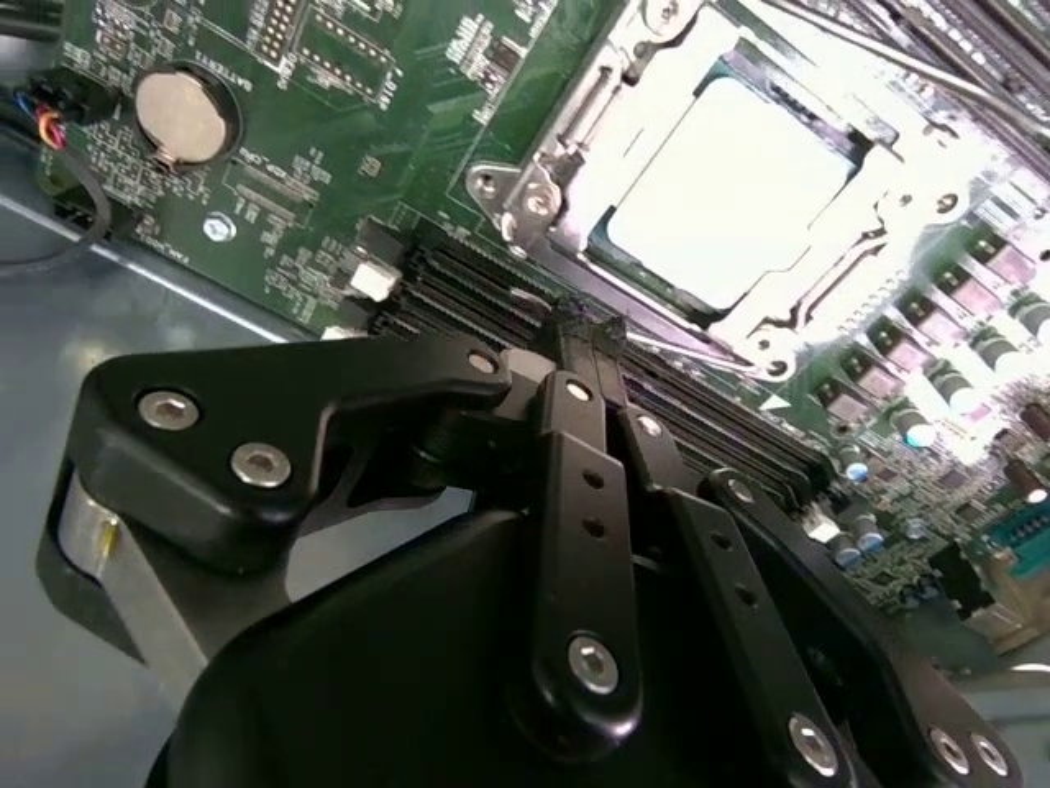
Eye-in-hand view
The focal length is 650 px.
**The cpu cover @ <578, 107> is the target. Which way does the round coin battery @ <182, 112> have to move in the image to reach it, right or left?
a) left b) right**
b)

**If the robot picked up the motherboard @ <330, 183>, would it need to carry it left or right to reach the cpu cover @ <578, 107>?
a) left b) right**
b)

**Is the width of the round coin battery @ <182, 112> over 1cm?
a) Yes b) No**
a)

